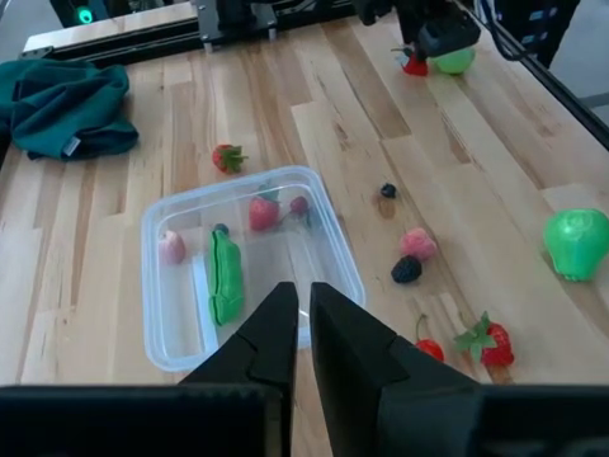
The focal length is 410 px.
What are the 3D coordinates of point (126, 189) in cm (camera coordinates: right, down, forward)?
(-22.6, -4.9, 50.5)

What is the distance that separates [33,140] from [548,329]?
63.7cm

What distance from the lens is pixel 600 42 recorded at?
217.9 centimetres

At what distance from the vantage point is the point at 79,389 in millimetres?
34

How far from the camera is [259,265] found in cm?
41.9

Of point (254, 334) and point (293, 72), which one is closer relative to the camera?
point (254, 334)

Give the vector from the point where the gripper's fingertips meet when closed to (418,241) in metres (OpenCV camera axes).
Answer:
(0.106, -0.007, 0.291)

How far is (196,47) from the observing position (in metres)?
0.70

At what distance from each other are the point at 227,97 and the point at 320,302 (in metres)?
0.57

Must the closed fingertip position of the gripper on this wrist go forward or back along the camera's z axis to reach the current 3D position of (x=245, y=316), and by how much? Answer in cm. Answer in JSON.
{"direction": "forward", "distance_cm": 27.0}

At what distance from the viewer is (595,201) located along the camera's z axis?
438mm

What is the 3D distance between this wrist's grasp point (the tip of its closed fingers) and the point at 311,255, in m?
0.31

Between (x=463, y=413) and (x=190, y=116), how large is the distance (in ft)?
1.98

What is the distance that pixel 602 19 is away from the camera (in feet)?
7.57

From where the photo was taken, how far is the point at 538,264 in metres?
0.40

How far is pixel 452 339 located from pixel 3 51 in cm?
358.8

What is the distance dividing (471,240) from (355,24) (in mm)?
461

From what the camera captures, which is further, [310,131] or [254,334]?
[310,131]

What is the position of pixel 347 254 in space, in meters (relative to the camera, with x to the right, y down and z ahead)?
(0.041, 0.025, 0.404)

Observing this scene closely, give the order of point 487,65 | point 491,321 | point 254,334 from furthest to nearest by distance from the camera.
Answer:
point 487,65 > point 491,321 > point 254,334

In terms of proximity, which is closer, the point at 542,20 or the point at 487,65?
the point at 487,65

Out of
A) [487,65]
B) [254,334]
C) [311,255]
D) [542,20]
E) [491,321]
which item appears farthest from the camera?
[542,20]

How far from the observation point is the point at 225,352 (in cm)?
6.6

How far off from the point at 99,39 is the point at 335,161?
1.767 ft

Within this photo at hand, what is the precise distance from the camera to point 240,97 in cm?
60.5

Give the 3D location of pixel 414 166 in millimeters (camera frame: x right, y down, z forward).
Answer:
(126, -71, 489)

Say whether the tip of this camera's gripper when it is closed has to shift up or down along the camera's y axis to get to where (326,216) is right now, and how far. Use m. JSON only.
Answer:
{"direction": "up", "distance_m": 0.033}
